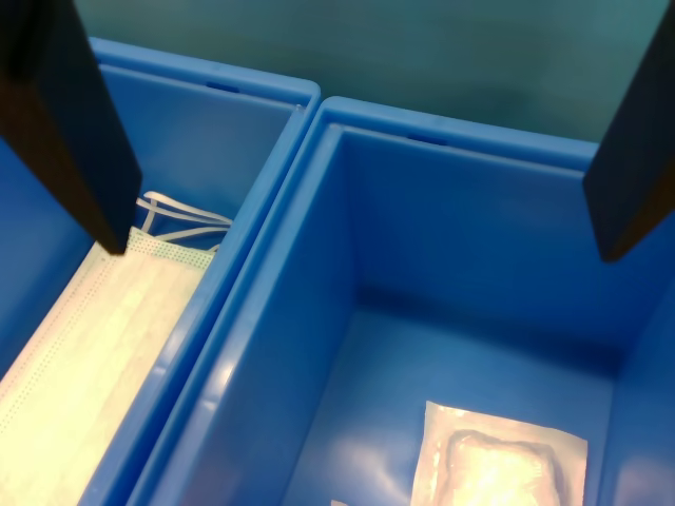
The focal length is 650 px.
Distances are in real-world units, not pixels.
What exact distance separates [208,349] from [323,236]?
3.20 inches

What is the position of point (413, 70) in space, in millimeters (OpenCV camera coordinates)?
(38, -95, 341)

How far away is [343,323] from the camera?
0.339m

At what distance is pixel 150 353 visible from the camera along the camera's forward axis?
1.057 feet

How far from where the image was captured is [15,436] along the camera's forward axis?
0.973 feet

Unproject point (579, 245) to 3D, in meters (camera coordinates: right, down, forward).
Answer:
(0.099, -0.003, 0.272)

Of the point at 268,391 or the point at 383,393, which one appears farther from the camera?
the point at 383,393

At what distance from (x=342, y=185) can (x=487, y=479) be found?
0.453ft

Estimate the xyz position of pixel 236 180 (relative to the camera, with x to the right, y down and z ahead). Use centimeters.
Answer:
(-5.3, -3.6, 33.3)

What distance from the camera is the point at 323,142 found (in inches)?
10.38

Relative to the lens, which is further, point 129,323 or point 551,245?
point 129,323

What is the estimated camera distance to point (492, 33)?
1.020 feet

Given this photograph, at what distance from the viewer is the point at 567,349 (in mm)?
330

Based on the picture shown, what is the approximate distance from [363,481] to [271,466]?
1.97 inches

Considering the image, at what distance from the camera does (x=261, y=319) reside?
0.220m

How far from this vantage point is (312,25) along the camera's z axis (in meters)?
0.339

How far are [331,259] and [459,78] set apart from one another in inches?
4.80

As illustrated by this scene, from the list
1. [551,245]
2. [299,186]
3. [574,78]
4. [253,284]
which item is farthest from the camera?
[574,78]

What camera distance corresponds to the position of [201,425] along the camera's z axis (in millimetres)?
199

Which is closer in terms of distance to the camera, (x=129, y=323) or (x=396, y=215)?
(x=396, y=215)

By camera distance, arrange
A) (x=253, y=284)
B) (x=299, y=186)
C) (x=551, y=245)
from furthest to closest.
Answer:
(x=551, y=245), (x=299, y=186), (x=253, y=284)

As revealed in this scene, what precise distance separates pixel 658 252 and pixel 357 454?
0.515 ft
